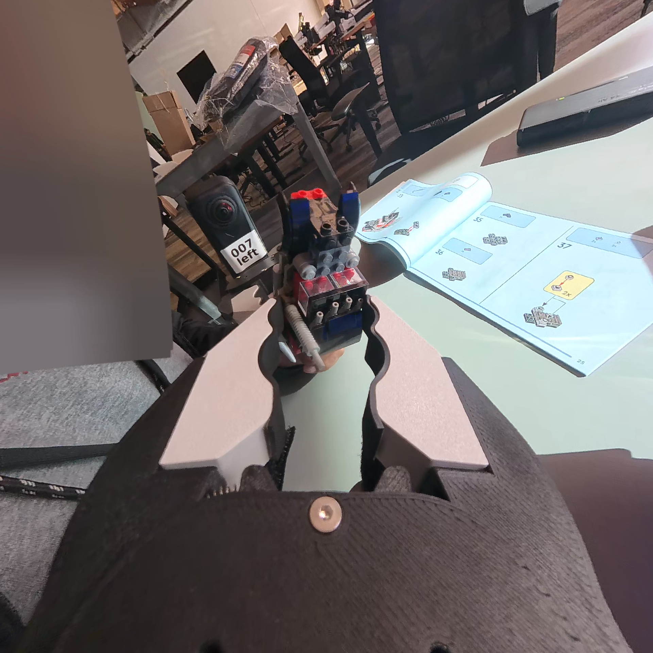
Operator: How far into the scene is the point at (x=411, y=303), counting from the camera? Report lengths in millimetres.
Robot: Around 304 mm.
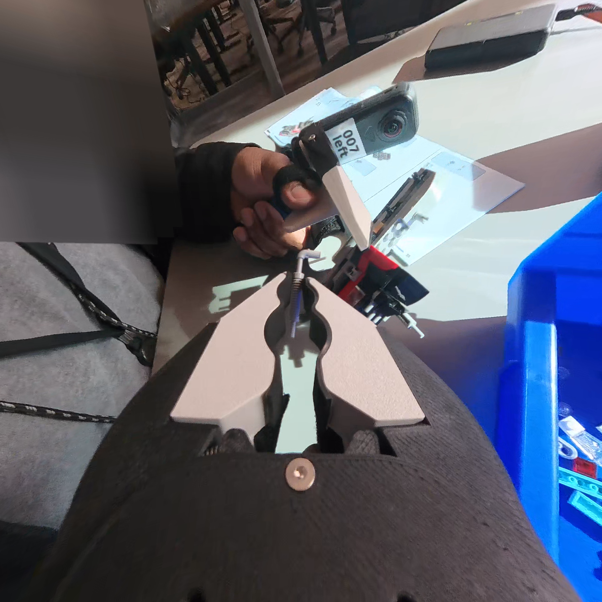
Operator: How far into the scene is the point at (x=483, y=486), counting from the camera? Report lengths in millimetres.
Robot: Around 53 mm.
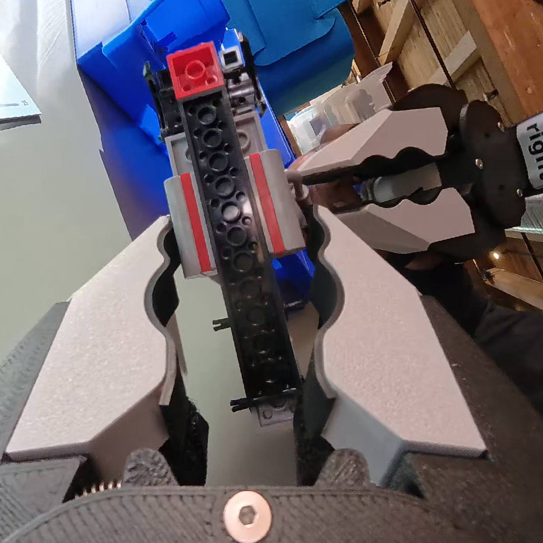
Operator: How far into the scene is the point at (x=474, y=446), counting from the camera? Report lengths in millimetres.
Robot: Around 66 mm.
